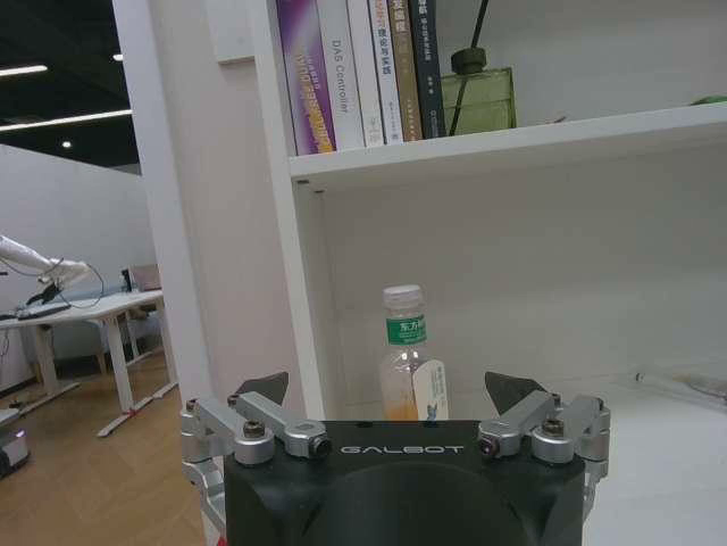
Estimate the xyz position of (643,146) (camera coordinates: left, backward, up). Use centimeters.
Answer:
(-33.8, -53.8, 16.2)

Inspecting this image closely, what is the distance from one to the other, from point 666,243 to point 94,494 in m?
2.365

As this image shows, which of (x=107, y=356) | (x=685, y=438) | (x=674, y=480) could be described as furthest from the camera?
(x=107, y=356)

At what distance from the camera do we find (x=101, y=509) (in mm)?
1875

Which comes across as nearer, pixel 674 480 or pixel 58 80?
pixel 674 480

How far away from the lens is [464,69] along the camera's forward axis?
20.76 inches

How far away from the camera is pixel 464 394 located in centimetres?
68.6

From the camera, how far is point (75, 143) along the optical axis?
5.783 m

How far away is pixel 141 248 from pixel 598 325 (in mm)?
5854

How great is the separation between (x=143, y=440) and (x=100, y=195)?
361.8 centimetres

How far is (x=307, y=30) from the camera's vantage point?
0.467 m

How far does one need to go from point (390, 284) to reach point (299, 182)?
263mm

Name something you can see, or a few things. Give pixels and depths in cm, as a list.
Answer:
- small bottle (409, 355): 46.0 cm

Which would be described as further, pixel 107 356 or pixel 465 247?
pixel 107 356

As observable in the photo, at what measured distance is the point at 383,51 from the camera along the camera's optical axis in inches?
18.19

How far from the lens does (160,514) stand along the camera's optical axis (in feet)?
5.851

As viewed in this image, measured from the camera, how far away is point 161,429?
8.614 ft

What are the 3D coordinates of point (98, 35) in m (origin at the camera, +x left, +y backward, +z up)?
(3.147, -5.228, 2.880)
